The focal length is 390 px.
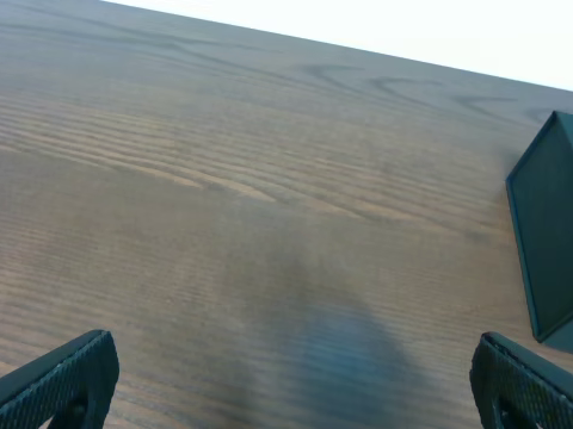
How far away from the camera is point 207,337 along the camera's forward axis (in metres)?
0.23

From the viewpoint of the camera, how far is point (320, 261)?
287mm

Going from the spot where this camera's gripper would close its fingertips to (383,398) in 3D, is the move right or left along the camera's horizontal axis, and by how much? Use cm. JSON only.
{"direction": "right", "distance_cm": 5.6}

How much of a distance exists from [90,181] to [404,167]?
28.3cm

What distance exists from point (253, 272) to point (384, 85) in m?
0.34

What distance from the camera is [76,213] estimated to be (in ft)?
0.94

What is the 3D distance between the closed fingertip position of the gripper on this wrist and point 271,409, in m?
0.14

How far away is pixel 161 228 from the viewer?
0.29 metres

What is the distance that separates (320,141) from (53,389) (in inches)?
13.66

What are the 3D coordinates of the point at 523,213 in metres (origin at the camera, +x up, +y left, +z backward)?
(0.001, -0.205, -0.331)

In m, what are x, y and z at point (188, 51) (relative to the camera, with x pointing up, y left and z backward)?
(0.207, 0.125, -0.492)

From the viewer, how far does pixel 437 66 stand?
566 mm

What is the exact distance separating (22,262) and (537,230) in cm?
37.4

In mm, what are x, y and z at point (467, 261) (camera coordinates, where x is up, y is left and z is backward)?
(-37, -144, -305)

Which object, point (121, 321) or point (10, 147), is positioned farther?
point (10, 147)

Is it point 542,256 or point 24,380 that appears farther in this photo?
point 542,256

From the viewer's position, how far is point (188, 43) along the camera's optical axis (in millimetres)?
508

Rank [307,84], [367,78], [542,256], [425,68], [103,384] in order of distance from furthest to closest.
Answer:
[425,68], [367,78], [307,84], [542,256], [103,384]

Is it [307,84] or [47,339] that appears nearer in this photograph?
[47,339]

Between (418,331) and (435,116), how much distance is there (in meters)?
0.30

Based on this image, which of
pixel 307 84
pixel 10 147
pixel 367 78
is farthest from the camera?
pixel 367 78

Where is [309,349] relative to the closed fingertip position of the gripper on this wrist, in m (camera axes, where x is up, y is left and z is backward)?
(-0.050, -0.014, -0.143)

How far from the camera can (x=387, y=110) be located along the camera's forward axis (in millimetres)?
454

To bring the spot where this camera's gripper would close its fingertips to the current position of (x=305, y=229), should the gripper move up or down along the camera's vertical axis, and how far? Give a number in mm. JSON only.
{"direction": "up", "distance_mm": 22}

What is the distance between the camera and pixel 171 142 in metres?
0.36

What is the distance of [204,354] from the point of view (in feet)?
0.75

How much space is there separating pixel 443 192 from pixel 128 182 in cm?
28.0
